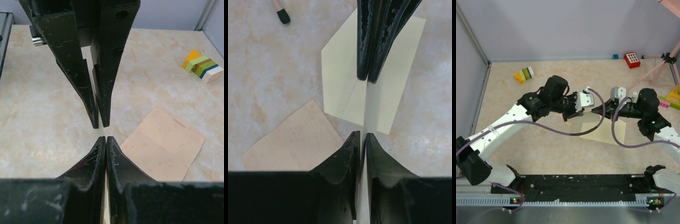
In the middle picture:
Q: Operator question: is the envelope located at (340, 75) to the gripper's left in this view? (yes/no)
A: yes
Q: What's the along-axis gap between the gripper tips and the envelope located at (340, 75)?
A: 0.220m.
